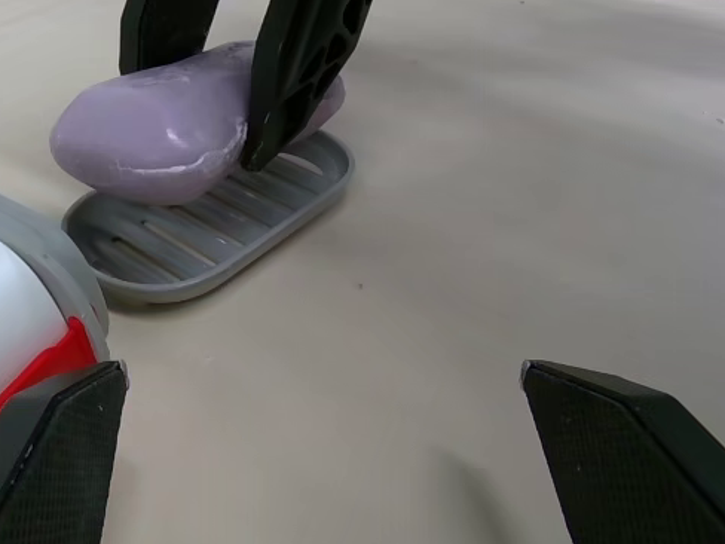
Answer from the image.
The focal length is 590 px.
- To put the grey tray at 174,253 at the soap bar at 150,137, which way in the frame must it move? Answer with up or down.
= up
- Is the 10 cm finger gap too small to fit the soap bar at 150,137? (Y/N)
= N.
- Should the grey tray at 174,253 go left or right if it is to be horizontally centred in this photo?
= right
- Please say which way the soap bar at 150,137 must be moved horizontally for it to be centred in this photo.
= right
